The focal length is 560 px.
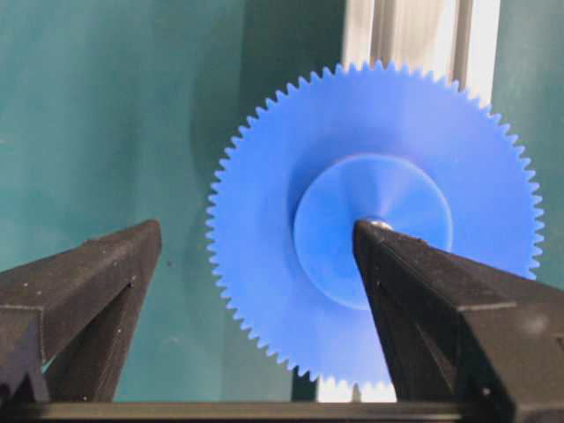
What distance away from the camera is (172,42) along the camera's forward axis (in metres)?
0.239

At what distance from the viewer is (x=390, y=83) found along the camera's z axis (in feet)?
0.566

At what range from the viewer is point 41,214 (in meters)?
0.245

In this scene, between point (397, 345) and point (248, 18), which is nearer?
point (397, 345)

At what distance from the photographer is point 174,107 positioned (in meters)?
0.240

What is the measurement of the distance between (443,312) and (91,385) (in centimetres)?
7.7

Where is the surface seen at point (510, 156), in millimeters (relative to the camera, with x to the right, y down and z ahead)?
(74, -16, 173)

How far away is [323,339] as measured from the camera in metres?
0.187

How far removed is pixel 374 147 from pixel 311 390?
0.114 m

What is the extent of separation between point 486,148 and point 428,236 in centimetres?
3.3

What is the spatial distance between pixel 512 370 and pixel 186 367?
18.1cm

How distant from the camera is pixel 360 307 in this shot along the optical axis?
0.178 m

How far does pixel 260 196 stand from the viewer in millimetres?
177

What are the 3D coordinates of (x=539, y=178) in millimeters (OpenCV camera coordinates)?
(111, -12, 232)

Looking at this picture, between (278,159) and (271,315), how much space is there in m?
0.052

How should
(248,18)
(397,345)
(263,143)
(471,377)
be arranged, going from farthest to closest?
(248,18)
(263,143)
(397,345)
(471,377)

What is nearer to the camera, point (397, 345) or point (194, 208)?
point (397, 345)

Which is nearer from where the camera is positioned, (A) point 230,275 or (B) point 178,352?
(A) point 230,275

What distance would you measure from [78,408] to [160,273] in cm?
15.9

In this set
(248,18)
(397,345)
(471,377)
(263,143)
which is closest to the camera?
(471,377)

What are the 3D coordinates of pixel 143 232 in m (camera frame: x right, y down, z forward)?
(-0.034, 0.006, 0.147)

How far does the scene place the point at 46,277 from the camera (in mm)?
109

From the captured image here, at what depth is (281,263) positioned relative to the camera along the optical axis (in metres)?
0.181
